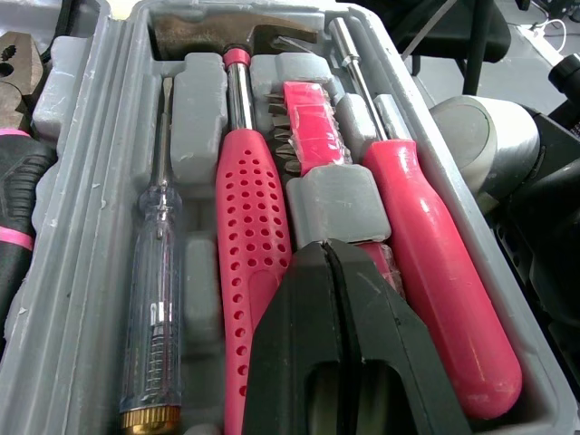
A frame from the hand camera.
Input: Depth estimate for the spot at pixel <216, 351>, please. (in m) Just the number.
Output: 0.093
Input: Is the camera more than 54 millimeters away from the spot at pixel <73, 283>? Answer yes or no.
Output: Yes
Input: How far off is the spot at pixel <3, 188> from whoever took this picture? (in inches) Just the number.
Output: 3.7
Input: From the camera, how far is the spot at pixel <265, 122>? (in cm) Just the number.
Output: 13.2
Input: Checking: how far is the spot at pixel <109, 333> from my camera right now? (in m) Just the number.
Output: 0.086
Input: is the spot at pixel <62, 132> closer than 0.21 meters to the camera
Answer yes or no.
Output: Yes
